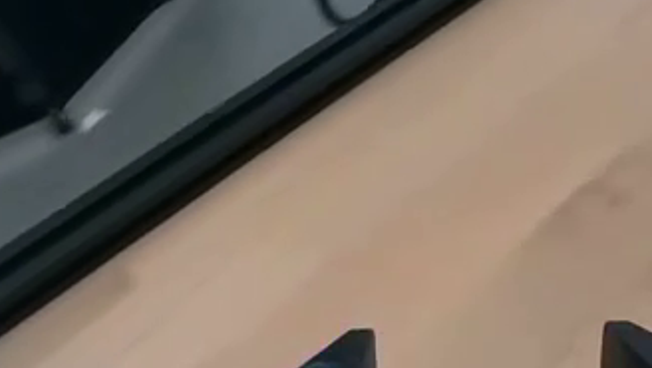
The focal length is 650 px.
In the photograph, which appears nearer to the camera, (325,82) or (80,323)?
(80,323)

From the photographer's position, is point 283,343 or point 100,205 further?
point 100,205

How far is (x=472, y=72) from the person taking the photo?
1.059 feet

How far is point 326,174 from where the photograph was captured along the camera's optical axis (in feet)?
0.970

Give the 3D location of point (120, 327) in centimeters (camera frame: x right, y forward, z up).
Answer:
(-8.0, 26.3, -5.7)

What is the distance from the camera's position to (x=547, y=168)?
28.5 cm

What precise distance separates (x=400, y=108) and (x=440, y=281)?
0.094 metres

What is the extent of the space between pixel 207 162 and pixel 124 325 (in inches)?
2.96

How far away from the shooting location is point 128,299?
270 millimetres

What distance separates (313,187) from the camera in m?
0.292

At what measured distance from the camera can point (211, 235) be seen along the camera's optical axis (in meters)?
0.283

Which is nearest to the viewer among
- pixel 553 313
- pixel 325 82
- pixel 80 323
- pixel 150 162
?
pixel 553 313

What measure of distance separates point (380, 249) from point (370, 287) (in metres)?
0.018

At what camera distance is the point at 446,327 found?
9.73 inches

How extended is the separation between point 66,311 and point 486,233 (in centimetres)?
17.3

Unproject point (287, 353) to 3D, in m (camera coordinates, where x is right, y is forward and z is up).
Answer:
(-0.014, 0.249, -0.066)

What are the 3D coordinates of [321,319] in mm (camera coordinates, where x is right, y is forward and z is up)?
(-1, 255, -54)

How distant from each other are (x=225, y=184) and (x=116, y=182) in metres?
0.045

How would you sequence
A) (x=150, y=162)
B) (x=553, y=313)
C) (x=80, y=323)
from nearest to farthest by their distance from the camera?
(x=553, y=313) → (x=80, y=323) → (x=150, y=162)

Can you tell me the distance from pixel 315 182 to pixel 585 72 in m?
0.147

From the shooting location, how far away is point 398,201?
0.929 ft

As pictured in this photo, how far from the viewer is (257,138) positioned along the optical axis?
30.3 centimetres

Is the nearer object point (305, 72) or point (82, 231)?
point (82, 231)
